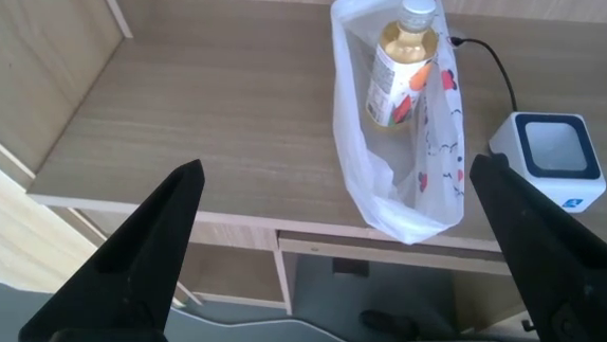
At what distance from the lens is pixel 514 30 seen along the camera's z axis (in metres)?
0.661

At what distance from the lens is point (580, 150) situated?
41.9 cm

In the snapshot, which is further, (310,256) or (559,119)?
(310,256)

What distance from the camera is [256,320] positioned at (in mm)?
1024

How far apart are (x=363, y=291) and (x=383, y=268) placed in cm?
10.5

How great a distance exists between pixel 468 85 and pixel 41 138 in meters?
0.637

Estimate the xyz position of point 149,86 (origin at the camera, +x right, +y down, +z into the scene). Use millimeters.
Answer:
(-243, -133, 557)

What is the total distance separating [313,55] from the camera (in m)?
0.607

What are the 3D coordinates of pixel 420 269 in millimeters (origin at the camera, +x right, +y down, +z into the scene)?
(377, 318, 1116)

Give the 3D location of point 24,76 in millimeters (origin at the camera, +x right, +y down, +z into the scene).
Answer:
(-348, -118, 438)

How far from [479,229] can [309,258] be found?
2.531 ft

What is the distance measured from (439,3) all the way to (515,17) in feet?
1.083

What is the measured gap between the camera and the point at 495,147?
46.9 centimetres

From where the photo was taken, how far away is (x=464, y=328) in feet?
3.159

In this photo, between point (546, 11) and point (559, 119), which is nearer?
point (559, 119)

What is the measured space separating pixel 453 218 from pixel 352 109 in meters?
0.160

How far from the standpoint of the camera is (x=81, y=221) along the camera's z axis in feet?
1.862

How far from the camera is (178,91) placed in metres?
0.551

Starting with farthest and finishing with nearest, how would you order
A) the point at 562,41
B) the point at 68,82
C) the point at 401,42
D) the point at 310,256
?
the point at 310,256
the point at 562,41
the point at 68,82
the point at 401,42

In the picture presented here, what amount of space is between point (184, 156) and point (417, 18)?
0.332 m

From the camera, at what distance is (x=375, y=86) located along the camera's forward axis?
46.2cm

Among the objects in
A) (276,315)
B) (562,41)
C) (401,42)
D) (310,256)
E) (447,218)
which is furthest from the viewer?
(310,256)

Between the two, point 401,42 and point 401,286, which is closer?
point 401,42
